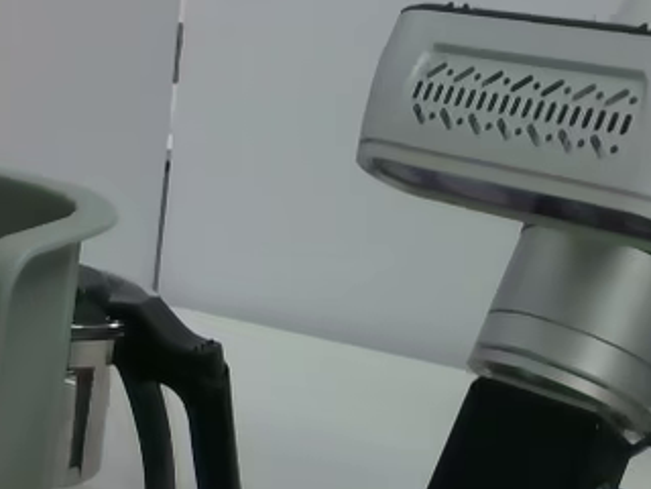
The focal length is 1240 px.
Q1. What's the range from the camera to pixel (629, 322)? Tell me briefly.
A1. Roughly 32.9cm.

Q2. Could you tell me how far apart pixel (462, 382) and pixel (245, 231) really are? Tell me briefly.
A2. Close to 19.2cm.

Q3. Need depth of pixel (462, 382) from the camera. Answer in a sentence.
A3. The depth is 83.3cm.

